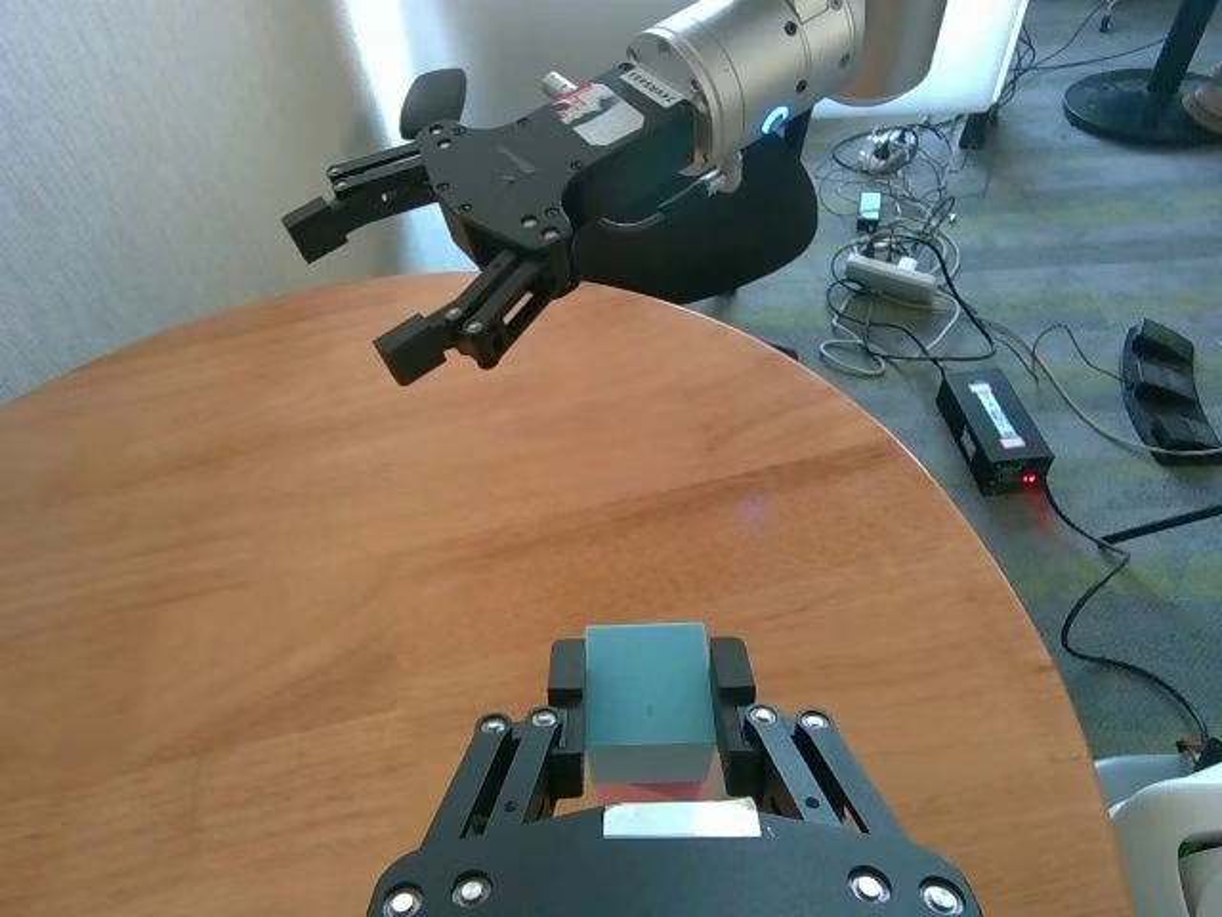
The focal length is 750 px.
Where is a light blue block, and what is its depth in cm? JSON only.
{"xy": [652, 734], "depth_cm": 16.0}
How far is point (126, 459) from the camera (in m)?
0.394
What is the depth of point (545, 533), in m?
0.331
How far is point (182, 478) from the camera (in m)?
0.380
